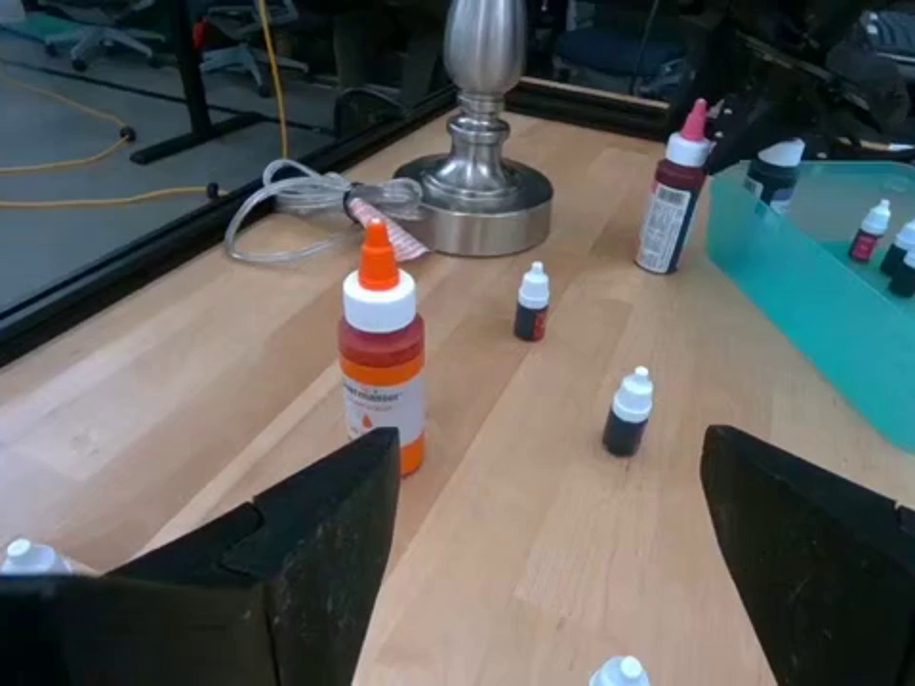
the pink-topped bottle near [679, 178] end-to-end length ... 12cm
the pink-topped bottle near [679, 178] measured width ... 3cm
shallower of the tiny bottle near [536, 282] and the orange-topped bottle near [378, 324] ... the orange-topped bottle
